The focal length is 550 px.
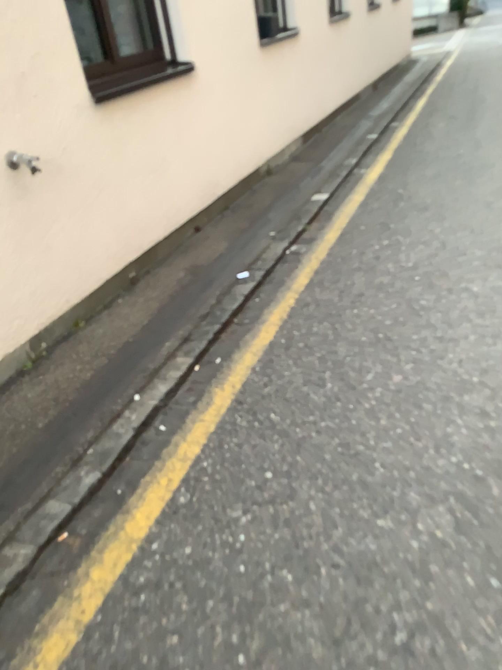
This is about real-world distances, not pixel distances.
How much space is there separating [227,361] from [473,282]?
1.33 m

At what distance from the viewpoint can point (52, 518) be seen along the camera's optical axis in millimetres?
1735

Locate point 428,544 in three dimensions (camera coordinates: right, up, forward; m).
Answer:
(0.48, -0.58, 1.47)

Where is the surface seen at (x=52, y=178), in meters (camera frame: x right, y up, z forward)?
(-0.94, 0.71, 2.59)

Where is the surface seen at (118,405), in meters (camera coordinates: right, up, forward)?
(-0.54, -0.32, 2.23)

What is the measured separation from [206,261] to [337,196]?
1553mm

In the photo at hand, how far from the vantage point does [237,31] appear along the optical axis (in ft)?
14.7

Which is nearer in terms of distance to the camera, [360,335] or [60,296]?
[360,335]

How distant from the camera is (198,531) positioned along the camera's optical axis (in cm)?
163

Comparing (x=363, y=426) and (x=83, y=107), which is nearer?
(x=363, y=426)

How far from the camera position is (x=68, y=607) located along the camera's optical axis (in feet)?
4.82

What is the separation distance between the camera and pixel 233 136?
4512 mm

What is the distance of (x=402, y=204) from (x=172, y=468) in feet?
9.69

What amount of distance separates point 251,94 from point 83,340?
3090mm

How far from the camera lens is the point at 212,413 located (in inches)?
85.1

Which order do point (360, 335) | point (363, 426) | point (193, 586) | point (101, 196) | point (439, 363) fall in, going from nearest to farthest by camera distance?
point (193, 586)
point (363, 426)
point (439, 363)
point (360, 335)
point (101, 196)

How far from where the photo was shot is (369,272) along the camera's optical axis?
3104mm

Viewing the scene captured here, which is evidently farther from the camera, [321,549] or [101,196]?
[101,196]

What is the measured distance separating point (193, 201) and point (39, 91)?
160 centimetres

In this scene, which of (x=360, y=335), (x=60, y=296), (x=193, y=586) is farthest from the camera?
(x=60, y=296)

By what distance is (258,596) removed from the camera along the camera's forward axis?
55.7 inches

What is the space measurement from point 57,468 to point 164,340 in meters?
0.90

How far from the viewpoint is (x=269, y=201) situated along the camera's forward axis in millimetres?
4535
